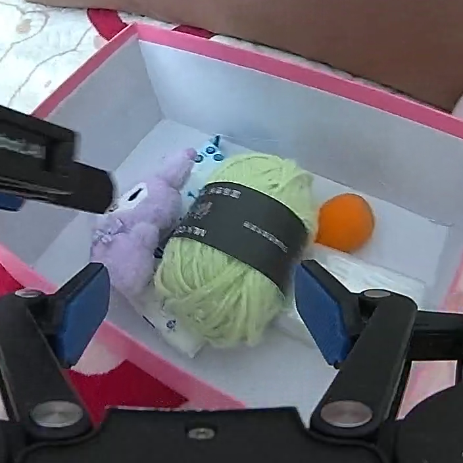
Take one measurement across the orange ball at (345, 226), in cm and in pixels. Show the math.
True size: about 3.7 cm
Edges: (343, 251), (350, 193)
Size in the image = sqrt((350 - 343)^2 + (251 - 193)^2) = 58 px
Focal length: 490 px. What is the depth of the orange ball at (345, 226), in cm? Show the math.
Distance = focal length * true size / size in the image = 490 * 3.7 / 58 = 31.3 cm
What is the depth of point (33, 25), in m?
0.570
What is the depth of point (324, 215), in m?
0.304
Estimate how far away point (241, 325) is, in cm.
24.4
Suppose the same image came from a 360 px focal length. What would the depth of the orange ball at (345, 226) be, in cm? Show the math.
Distance = focal length * true size / size in the image = 360 * 3.7 / 58 = 23.0 cm
